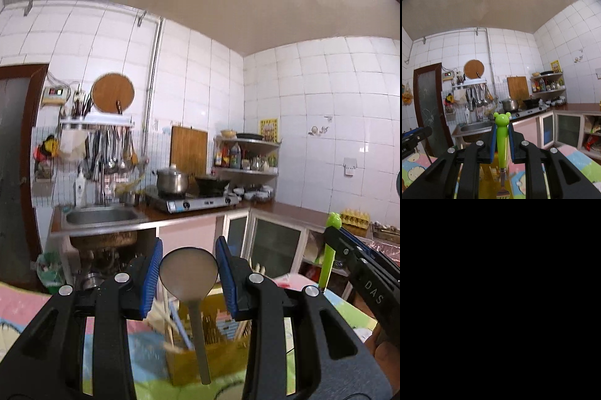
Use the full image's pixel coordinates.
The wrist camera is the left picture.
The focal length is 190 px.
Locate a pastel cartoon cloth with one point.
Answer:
[4, 323]

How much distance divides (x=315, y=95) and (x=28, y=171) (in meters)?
2.658

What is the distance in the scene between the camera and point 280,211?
1575 mm

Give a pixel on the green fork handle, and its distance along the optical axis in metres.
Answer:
(328,261), 0.154 metres

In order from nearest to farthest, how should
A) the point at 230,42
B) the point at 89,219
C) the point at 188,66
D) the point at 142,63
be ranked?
the point at 89,219 < the point at 142,63 < the point at 188,66 < the point at 230,42

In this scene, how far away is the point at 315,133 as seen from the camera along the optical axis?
1.590 metres

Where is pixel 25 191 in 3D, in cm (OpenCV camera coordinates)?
(-125.6, -5.8, 94.2)

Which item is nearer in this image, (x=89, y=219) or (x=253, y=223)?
(x=89, y=219)

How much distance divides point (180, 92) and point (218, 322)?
1842 mm

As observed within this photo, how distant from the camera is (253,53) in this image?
6.365 ft

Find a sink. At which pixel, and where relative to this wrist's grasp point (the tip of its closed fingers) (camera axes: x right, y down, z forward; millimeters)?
(102, 217), offset (-580, 74, 913)

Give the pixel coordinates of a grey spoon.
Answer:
(188, 271)

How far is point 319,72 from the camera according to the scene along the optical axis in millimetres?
1387

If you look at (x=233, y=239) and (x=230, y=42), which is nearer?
(x=233, y=239)

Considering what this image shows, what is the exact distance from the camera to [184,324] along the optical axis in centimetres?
25.3

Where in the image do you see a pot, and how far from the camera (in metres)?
(173, 181), 1.313 metres

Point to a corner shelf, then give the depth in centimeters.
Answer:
[247,157], 201.8 centimeters

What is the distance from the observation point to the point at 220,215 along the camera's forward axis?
4.754 feet

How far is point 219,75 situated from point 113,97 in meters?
1.314

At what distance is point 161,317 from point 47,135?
137.6 centimetres

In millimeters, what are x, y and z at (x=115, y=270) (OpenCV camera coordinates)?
(-636, 539, 1278)

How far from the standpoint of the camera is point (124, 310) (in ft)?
0.203

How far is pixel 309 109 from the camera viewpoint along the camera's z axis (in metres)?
1.591
